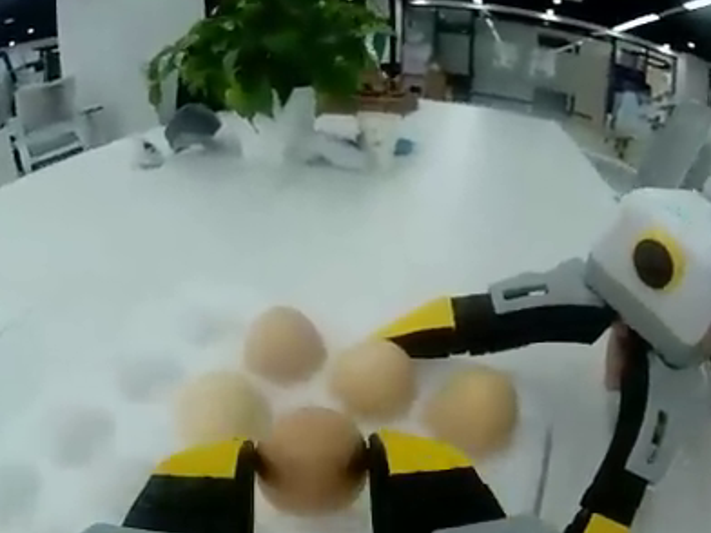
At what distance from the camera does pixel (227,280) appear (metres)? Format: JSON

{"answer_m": 0.316}

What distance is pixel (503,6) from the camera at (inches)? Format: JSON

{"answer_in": 181.6}

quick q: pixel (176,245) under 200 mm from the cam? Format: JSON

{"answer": false}

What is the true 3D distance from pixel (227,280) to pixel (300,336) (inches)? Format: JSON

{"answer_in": 6.0}

